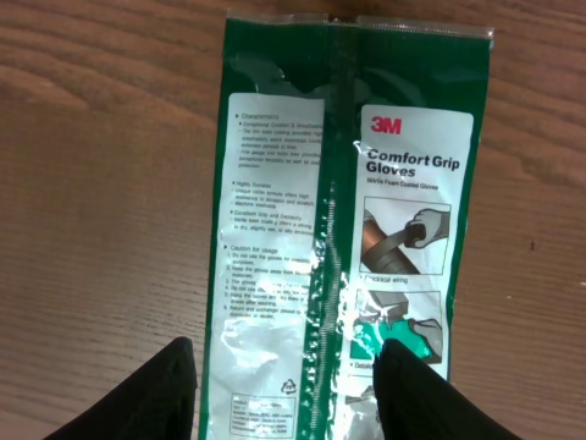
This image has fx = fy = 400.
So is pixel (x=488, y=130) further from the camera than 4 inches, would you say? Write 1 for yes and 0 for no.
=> 1
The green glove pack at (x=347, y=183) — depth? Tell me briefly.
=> About 7.9 inches.
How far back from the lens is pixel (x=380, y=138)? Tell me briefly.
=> Close to 7.9 inches.
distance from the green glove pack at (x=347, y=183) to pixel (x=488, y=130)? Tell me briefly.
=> Just about 3.5 inches.
